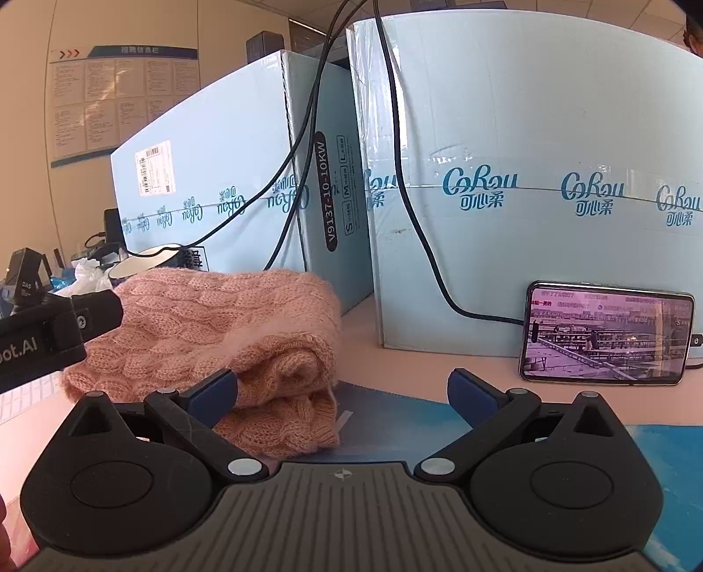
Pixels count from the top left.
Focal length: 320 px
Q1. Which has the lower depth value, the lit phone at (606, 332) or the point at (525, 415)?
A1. The point at (525, 415).

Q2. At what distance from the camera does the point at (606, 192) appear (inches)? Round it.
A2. 7 inches.

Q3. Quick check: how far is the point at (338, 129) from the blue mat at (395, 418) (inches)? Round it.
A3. 11 inches.

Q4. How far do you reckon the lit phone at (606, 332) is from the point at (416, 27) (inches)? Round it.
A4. 10 inches.

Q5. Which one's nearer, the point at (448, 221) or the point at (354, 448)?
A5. The point at (354, 448).

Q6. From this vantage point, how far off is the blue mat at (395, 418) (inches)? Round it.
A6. 8 inches.

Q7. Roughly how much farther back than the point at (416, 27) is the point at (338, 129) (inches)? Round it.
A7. 5 inches.

